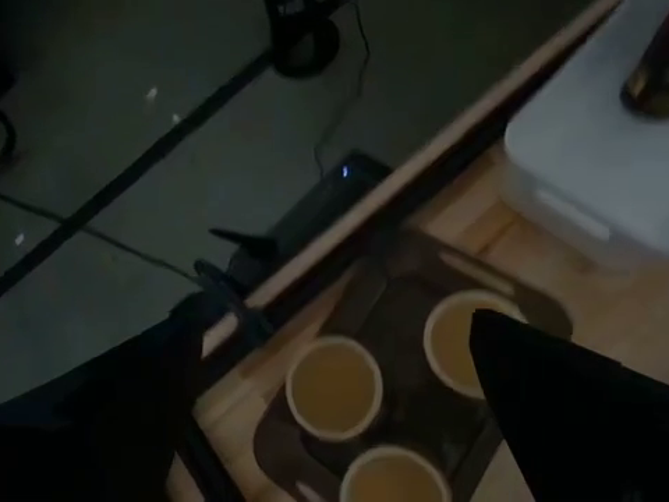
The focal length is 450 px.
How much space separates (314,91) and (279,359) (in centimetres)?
129.7

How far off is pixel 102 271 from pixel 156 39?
3.119ft

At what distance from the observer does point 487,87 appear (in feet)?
4.639

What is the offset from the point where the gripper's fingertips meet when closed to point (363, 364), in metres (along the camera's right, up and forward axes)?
(0.015, -0.047, 0.156)

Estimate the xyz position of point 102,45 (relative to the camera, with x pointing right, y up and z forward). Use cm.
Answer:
(-95.5, 84.6, 178.2)

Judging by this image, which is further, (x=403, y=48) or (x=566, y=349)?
(x=403, y=48)

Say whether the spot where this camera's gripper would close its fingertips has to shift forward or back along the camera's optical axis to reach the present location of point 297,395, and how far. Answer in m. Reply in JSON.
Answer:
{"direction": "forward", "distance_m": 0.159}

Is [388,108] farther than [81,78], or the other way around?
[81,78]

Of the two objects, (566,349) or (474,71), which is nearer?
(566,349)

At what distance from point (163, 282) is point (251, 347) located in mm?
1105

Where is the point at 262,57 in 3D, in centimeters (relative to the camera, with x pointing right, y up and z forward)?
(-25.9, 69.2, 160.5)

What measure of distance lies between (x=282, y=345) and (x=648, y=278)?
295mm

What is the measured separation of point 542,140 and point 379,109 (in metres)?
1.153

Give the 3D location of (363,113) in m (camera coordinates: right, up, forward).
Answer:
(0.089, 0.440, 1.462)

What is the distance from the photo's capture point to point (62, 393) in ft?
0.202

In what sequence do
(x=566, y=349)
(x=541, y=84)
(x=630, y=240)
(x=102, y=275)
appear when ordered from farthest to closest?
(x=102, y=275) > (x=541, y=84) > (x=630, y=240) > (x=566, y=349)

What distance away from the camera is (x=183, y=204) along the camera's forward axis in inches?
57.85

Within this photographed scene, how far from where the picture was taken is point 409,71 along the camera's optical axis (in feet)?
4.859

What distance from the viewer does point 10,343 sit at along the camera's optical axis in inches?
55.59

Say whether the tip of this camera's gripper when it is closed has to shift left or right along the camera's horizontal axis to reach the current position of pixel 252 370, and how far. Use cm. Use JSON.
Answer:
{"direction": "left", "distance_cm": 7.4}

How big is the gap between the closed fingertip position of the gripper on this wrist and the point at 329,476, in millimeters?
276

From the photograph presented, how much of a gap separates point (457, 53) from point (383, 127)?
34.3 cm

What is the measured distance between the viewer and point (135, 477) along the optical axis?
0.232 feet

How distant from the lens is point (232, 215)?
1.423 m

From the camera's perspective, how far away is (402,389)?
1.202 ft

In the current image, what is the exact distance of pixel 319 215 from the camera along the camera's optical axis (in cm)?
82.8

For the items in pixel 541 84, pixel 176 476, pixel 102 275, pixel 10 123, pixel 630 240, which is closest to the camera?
pixel 630 240
